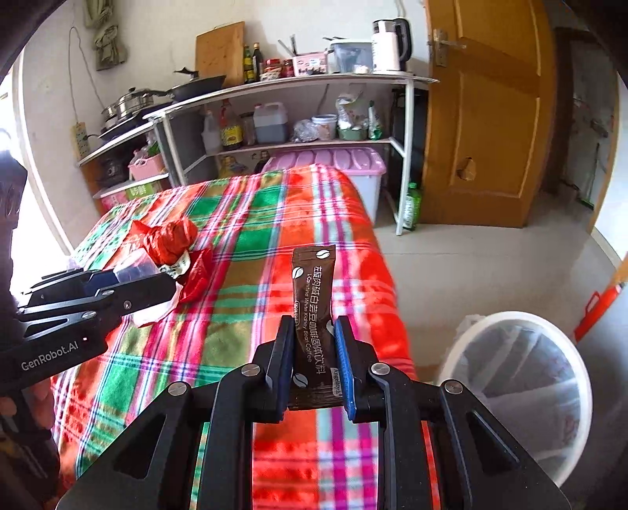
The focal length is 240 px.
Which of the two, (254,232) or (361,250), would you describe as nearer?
(361,250)

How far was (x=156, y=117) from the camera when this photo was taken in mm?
738

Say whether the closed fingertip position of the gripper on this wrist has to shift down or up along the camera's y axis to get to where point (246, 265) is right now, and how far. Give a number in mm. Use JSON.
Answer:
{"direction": "up", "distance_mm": 35}

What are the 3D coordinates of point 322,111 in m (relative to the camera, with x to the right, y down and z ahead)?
(0.051, -0.820, 1.116)

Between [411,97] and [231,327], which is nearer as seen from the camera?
[231,327]

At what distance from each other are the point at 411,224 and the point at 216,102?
3.855ft

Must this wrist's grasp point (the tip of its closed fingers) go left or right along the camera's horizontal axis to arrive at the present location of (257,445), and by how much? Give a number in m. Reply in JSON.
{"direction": "left", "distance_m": 0.037}

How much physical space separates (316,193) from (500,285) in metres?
0.971

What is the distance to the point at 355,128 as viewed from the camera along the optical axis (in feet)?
3.331

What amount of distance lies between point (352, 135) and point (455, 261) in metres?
0.766

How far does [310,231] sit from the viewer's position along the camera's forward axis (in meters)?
0.285

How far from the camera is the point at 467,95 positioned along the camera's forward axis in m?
0.687

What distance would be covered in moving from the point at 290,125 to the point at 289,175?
0.922 meters

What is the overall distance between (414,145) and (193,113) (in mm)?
1141

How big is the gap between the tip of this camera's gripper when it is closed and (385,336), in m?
0.078

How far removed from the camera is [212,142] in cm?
108.6

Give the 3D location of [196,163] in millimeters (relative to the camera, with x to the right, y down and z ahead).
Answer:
(-592, -515, 1061)

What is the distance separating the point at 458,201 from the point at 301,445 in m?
1.266

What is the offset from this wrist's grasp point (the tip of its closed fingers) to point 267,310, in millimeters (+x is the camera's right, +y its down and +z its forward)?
(-40, 4, 75)

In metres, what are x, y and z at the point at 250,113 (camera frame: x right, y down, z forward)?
(-0.321, -0.777, 1.044)

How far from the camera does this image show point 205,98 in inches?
28.16

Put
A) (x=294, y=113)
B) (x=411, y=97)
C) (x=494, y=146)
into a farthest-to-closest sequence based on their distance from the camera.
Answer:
(x=294, y=113), (x=494, y=146), (x=411, y=97)

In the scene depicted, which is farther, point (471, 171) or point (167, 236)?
point (471, 171)

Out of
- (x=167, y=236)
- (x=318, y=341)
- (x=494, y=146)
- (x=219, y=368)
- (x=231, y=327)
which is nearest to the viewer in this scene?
(x=318, y=341)

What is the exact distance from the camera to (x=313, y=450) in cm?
11.8

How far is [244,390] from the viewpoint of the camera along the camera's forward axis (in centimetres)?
6.7

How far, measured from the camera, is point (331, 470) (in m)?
0.107
